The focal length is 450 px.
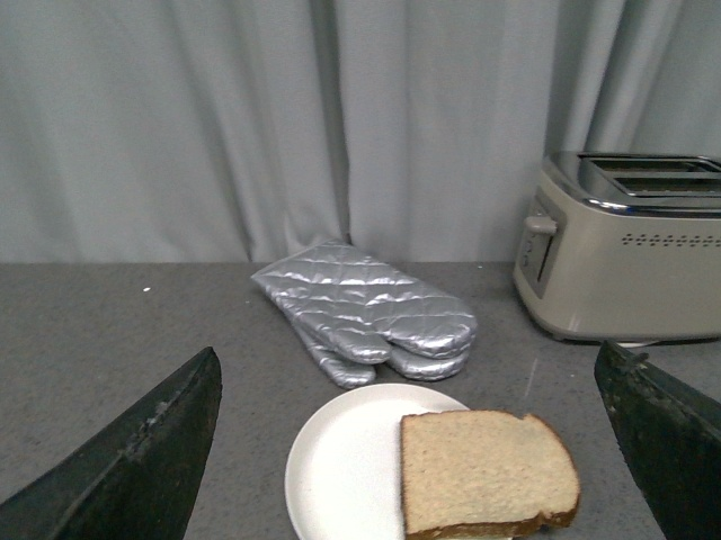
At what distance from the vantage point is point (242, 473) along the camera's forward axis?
15.17 inches

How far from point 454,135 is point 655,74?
0.259 m

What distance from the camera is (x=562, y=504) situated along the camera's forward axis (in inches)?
13.38

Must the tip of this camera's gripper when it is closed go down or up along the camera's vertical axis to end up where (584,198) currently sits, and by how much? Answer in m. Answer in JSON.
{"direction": "up", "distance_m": 0.096}

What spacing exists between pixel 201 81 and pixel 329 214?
0.754 feet

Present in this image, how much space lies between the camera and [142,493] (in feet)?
0.225

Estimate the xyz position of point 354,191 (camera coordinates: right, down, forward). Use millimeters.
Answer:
(-8, -113, 597)

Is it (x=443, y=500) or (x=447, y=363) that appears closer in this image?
(x=443, y=500)

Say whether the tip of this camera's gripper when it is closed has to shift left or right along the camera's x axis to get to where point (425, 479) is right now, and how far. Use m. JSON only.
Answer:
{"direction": "right", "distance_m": 0.043}

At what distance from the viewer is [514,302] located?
60.5 cm

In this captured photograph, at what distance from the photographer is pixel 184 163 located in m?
0.585

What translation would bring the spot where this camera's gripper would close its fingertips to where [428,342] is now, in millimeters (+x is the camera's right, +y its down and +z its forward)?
(61, 51, 370)

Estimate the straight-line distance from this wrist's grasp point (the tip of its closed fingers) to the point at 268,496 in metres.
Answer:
0.324

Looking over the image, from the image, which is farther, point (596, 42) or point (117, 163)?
point (117, 163)

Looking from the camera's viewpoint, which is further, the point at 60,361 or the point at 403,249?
the point at 403,249

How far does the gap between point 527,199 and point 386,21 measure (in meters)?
0.302

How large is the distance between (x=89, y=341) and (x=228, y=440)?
233mm

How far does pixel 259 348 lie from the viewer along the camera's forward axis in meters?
0.519

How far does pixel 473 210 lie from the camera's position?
2.108 ft

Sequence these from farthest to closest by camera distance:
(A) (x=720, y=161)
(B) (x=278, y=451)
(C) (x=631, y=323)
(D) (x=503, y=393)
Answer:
(A) (x=720, y=161) → (C) (x=631, y=323) → (D) (x=503, y=393) → (B) (x=278, y=451)

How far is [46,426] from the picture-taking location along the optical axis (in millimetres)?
418

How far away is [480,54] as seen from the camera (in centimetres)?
53.0

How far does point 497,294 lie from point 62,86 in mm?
605

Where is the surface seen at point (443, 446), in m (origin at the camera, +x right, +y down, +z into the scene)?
(0.073, 0.149, 0.393)

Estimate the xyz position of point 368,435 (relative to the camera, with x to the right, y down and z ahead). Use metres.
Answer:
(0.008, 0.150, 0.423)

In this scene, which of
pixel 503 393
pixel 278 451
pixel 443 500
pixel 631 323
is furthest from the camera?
pixel 631 323

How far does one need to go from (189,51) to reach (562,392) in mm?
563
